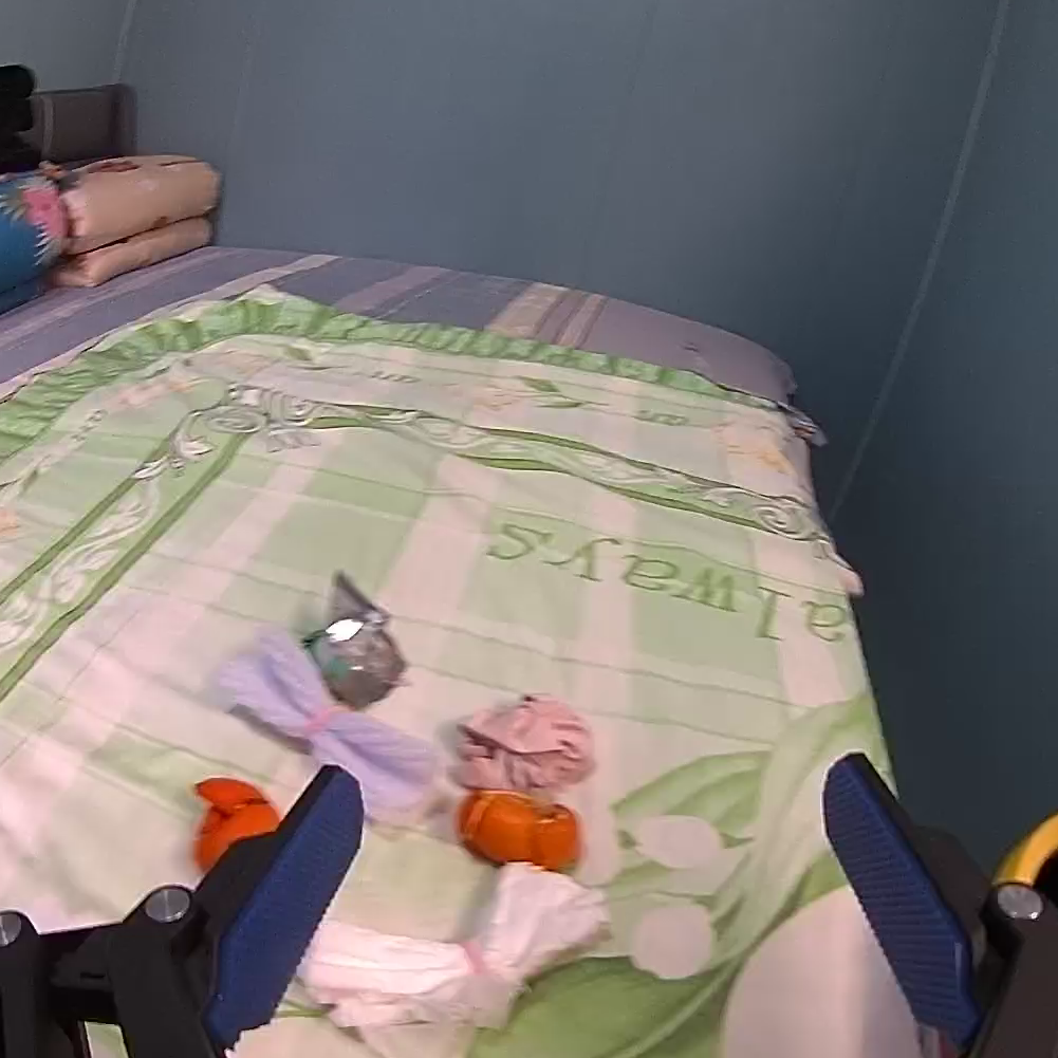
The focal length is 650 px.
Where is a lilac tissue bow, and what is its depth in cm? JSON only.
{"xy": [321, 723], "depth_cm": 34.4}
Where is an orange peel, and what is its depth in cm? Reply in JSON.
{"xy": [522, 829], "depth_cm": 31.5}
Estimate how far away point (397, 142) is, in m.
1.415
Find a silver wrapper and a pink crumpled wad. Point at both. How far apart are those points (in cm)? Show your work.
Silver wrapper: pixel (358, 656), depth ≈ 37.9 cm
Pink crumpled wad: pixel (527, 744), depth ≈ 36.3 cm
Offset across the image ≈ 11.6 cm
Depth offset = 37.9 − 36.3 = 1.6 cm
Total distance = √(offset across the image² + depth offset²) = √(11.6² + 1.6²) = 11.7 cm
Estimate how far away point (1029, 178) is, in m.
0.875
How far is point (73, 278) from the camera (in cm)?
109.1
